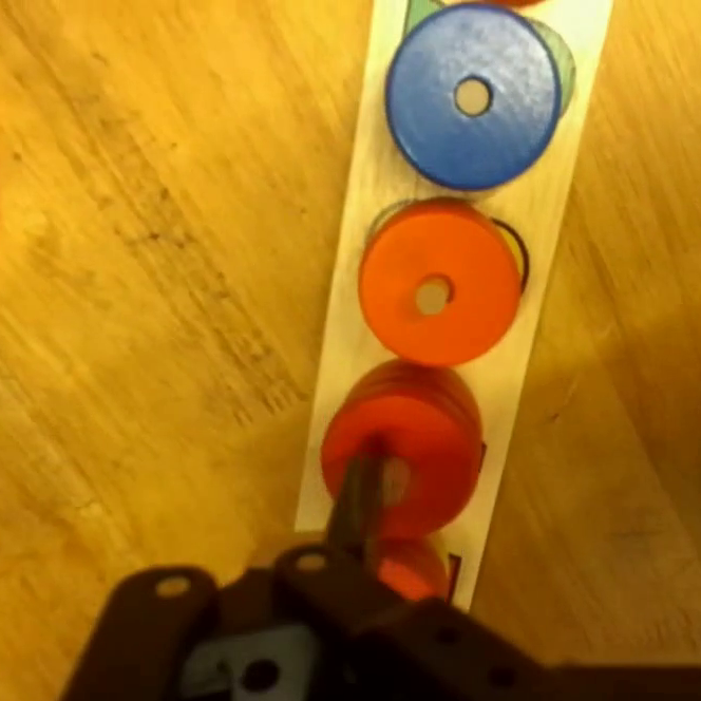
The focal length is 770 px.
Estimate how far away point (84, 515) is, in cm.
23.0
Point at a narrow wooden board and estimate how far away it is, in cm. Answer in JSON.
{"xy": [526, 202], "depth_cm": 18.5}
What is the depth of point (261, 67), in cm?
19.1
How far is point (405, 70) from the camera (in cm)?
15.9
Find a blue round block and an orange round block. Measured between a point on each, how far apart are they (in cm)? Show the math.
Blue round block: pixel (474, 43), depth ≈ 15.6 cm
Orange round block: pixel (437, 267), depth ≈ 17.1 cm
Offset across the image ≈ 4.4 cm
Depth offset = 17.1 - 15.6 = 1.5 cm
Straight-line distance = √(offset across the image² + depth offset²) = √(4.4² + 1.5²) = 4.6 cm
